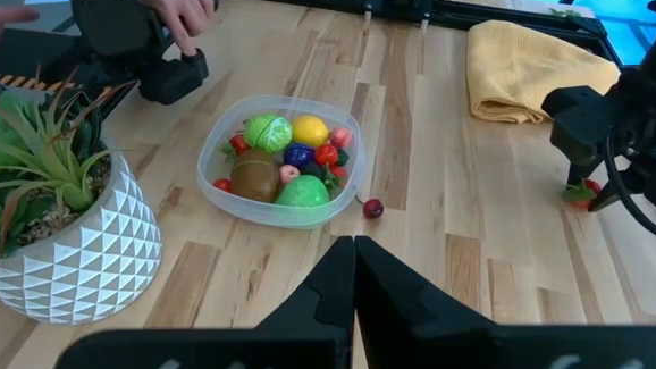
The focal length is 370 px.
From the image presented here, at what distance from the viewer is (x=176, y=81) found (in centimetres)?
39.6

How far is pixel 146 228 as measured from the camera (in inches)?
12.37

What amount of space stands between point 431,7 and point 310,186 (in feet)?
1.672

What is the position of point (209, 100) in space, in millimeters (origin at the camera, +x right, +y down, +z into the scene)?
(-165, -117, 510)

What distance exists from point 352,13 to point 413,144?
0.359 meters

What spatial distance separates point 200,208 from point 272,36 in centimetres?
36.5

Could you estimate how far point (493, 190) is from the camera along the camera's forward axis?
0.439 m

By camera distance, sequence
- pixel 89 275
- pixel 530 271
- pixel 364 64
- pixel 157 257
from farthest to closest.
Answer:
pixel 364 64 > pixel 530 271 > pixel 157 257 > pixel 89 275

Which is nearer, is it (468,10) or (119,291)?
(119,291)

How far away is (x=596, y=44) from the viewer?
2.174 ft

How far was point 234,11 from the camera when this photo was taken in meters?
0.678

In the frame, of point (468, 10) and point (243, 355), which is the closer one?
point (243, 355)

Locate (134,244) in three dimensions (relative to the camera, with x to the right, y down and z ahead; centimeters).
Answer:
(-15.6, 4.9, 29.3)

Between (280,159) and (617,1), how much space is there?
385.8 centimetres

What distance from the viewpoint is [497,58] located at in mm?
576

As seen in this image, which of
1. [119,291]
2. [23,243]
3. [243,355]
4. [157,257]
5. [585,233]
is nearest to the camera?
[243,355]

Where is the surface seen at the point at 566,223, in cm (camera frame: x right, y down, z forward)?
(27.0, 4.4, 41.6)

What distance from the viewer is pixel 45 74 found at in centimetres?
51.9

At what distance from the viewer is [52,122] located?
226 mm

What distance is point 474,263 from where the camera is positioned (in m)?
0.374

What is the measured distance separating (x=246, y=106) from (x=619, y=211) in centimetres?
47.2

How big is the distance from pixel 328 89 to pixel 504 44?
0.304 m

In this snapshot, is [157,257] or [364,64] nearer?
[157,257]
